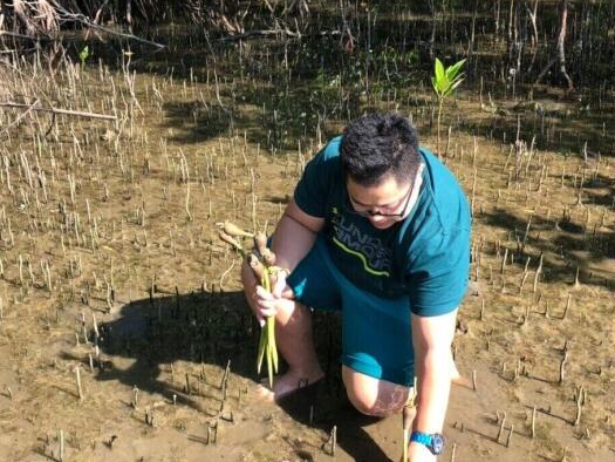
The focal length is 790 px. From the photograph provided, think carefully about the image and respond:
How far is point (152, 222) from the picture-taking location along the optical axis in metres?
4.19

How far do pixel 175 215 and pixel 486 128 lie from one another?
2313 millimetres

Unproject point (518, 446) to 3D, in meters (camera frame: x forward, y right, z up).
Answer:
(2.73, 0.72, -0.74)

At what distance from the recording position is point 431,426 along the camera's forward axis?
8.17ft

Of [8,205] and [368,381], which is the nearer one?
[368,381]

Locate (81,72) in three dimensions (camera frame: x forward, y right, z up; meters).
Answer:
(6.80, -1.97, 1.38)

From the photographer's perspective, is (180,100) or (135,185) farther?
(180,100)

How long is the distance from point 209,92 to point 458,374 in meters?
3.90

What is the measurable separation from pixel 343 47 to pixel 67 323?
4.37 metres

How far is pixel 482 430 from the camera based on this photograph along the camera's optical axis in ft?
9.18

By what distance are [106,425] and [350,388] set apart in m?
0.88

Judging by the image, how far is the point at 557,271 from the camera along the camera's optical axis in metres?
3.72

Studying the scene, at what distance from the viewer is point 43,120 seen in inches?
218

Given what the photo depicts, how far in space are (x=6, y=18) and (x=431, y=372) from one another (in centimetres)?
724

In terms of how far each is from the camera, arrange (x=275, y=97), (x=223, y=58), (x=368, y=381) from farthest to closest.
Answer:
1. (x=223, y=58)
2. (x=275, y=97)
3. (x=368, y=381)

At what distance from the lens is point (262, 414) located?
2.87m

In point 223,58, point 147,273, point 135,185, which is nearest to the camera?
point 147,273

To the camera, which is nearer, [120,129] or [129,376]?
[129,376]

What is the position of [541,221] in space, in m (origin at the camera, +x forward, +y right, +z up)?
(4.17, 1.22, 0.05)

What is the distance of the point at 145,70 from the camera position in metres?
6.94

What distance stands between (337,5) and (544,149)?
429 cm

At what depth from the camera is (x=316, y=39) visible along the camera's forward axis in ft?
24.1

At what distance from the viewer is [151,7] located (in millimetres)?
9093
